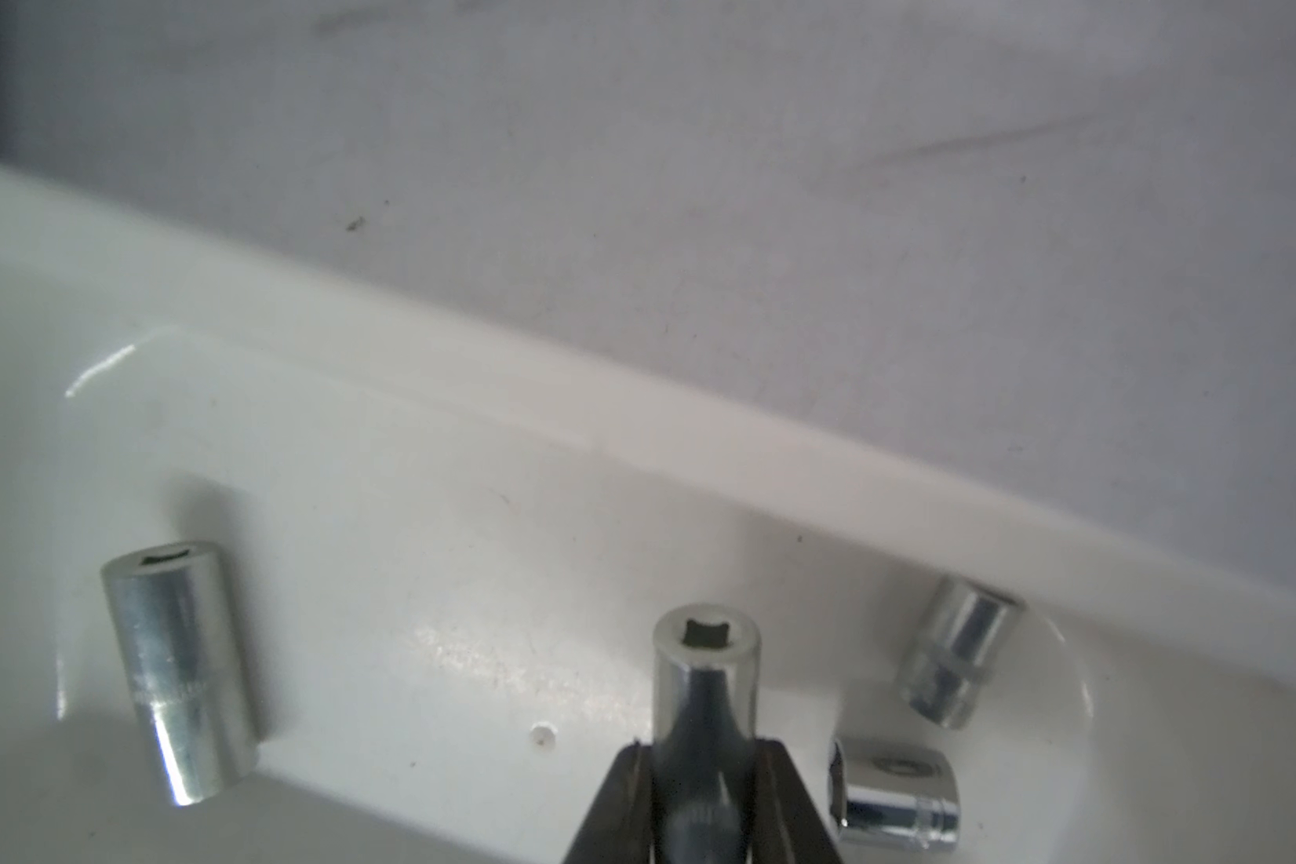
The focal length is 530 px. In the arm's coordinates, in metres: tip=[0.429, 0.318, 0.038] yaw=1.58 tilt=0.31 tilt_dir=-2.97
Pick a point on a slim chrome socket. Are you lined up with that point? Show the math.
Slim chrome socket: pixel (707, 677)
Spot straight below the gripper: (708, 772)
Offset right in the picture ≈ 0.001 m
Offset up in the picture ≈ 0.026 m
Picture right, in the arm's axes = (cos(yaw), sin(yaw)) = (cos(1.58), sin(1.58)) = (-0.009, 1.000)
Picture up, in the arm's axes = (-sin(yaw), cos(yaw)) = (-1.000, -0.009)
Move = offset right × picture right + offset up × picture up = 0.001 × (-0.009, 1.000) + 0.026 × (-1.000, -0.009) = (-0.026, 0.001) m
Goal = tip + move = (0.429, 0.318) + (-0.026, 0.001) = (0.403, 0.319) m
Distance to move = √((-0.026)² + 0.001²) = 0.026 m
Lined up (within 0.02 m)? 0.026 ≥ 0.02, so no
